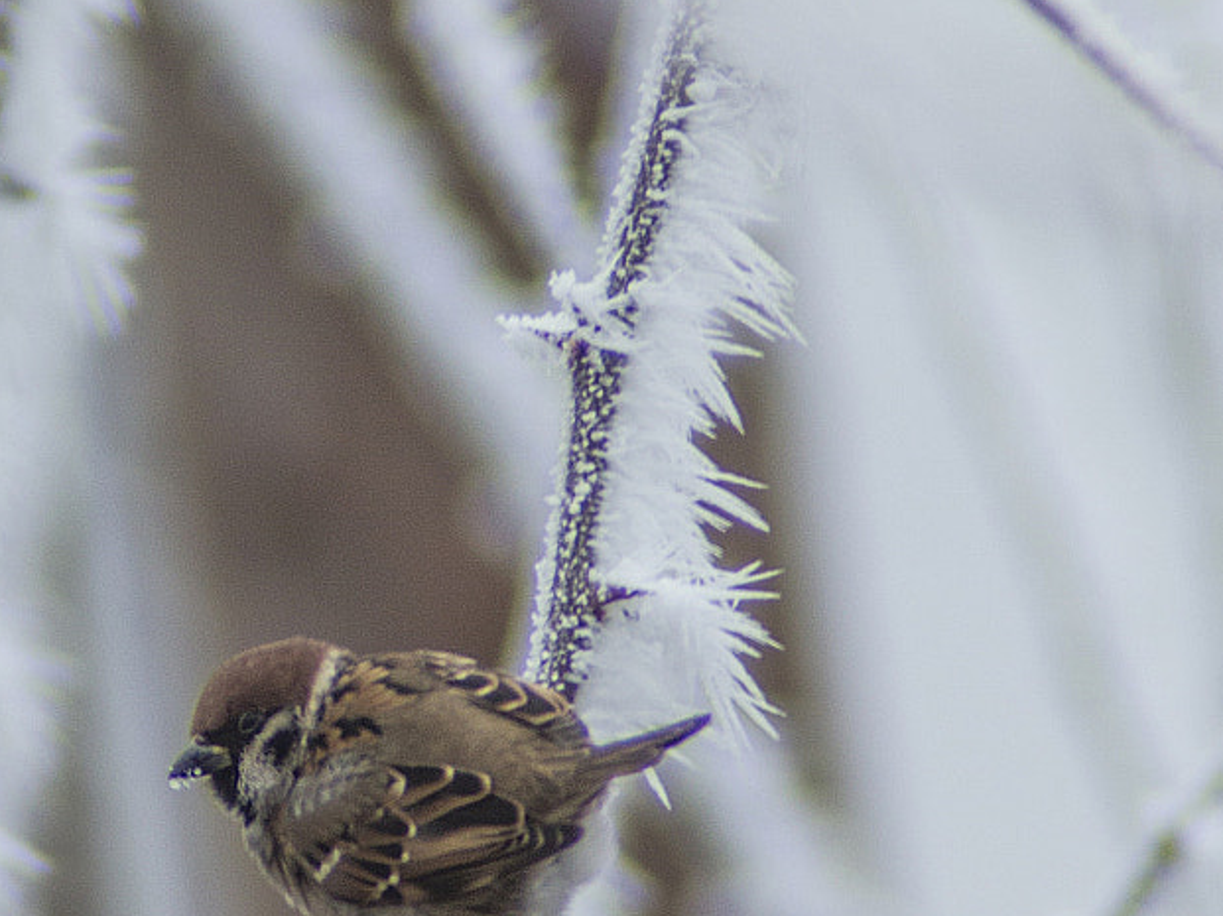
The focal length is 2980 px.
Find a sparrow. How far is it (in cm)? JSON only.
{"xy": [410, 798], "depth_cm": 67.5}
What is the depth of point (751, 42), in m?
0.421
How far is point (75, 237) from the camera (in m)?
0.513
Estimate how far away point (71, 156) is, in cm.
51.2
